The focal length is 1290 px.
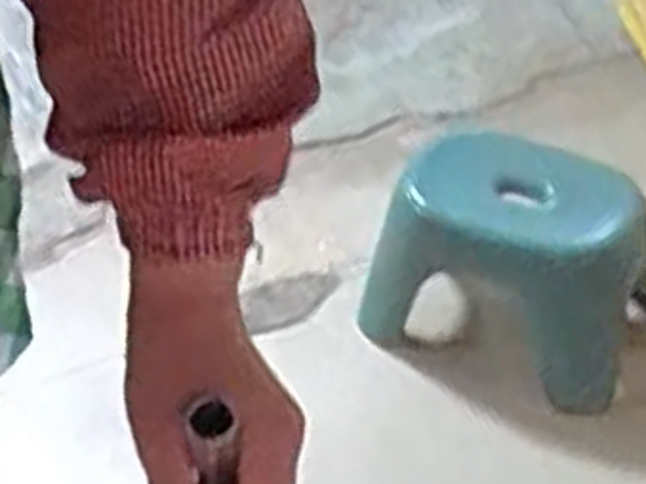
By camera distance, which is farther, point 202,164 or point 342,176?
point 342,176

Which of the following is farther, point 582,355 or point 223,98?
point 582,355

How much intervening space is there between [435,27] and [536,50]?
0.551 feet

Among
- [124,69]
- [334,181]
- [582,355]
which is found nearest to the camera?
[124,69]

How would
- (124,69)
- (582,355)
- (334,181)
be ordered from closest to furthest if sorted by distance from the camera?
(124,69), (582,355), (334,181)

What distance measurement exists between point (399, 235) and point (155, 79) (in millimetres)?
1122

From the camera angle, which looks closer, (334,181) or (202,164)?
(202,164)

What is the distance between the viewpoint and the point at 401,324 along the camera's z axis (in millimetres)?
1557

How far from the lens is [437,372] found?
1.517 metres

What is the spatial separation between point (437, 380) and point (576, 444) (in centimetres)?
18.4

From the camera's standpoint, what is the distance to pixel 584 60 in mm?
2067

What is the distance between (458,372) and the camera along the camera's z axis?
1509 millimetres

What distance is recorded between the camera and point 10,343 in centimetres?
73.4

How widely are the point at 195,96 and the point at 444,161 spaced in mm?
1029

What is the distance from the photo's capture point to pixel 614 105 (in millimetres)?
2035

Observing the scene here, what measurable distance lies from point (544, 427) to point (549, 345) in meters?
0.102

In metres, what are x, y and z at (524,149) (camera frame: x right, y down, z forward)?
(0.238, -0.109, 1.504)

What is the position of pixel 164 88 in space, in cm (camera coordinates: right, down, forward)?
(-6.1, -6.0, 50.4)

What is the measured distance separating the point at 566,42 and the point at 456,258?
66.0 centimetres

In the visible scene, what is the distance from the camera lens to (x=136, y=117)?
506mm

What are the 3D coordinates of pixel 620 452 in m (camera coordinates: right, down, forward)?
(0.330, 0.234, 1.423)

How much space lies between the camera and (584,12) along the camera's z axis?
7.123 ft

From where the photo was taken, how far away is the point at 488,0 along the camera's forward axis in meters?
2.144
